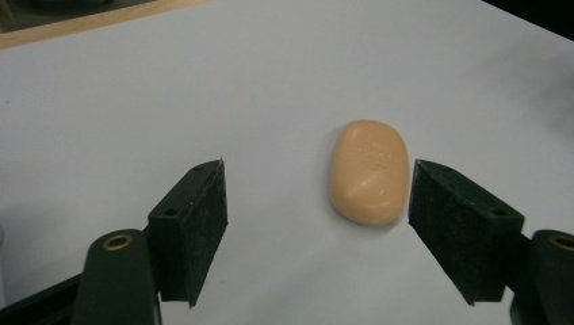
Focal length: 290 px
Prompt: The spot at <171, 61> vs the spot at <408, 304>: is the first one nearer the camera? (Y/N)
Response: N.

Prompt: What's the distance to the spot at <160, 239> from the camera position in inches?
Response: 2.6 inches.

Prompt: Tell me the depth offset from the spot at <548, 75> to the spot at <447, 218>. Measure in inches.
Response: -10.0 inches.

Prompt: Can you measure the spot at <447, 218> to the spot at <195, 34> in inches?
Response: 13.4 inches.

